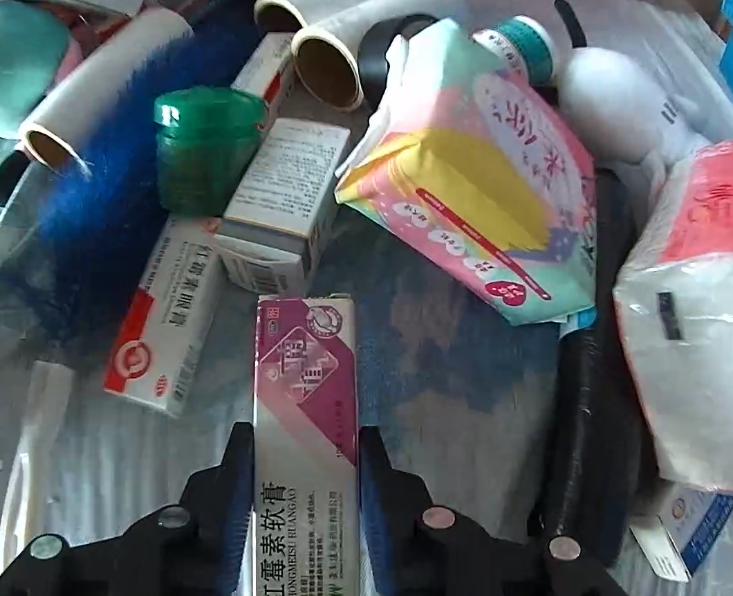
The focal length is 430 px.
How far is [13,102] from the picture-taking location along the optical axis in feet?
0.482

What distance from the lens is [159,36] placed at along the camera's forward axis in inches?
6.59

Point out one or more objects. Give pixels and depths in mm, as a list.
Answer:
- pink ointment box (306, 415): 111 mm

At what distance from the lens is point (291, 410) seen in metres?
0.111

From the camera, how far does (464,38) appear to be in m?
0.120

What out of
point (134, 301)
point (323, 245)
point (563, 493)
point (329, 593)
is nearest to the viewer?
point (329, 593)

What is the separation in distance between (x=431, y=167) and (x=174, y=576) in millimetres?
103

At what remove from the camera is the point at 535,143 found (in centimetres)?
11.8

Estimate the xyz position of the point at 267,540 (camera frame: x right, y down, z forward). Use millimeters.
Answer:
(-24, 62, 94)

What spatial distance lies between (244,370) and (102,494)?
70mm

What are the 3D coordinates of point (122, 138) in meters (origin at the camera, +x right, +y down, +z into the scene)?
(-0.098, -0.069, 0.147)

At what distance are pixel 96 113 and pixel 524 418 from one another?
0.709 feet

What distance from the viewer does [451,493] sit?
0.414ft

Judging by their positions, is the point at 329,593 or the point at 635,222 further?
the point at 635,222

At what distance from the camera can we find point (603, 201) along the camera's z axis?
14.6 cm

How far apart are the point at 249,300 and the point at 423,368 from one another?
0.066 metres

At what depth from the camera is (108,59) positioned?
0.500ft

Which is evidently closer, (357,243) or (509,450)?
(509,450)
